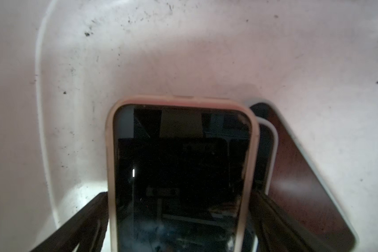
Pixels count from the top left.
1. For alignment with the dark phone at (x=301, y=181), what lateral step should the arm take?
9.5 centimetres to the right.
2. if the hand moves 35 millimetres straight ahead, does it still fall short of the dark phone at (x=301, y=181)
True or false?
False.
